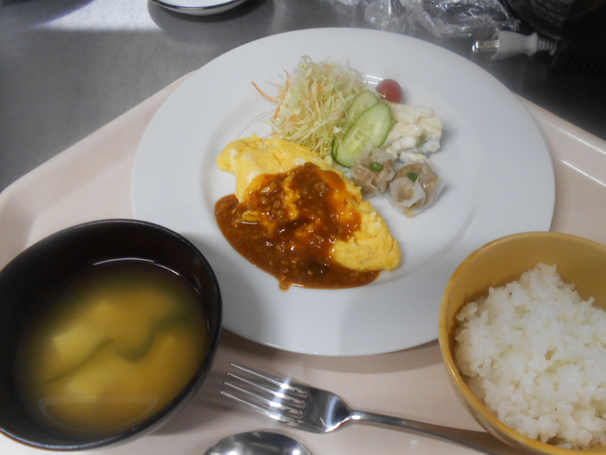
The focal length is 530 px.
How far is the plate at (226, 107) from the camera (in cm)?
36.5
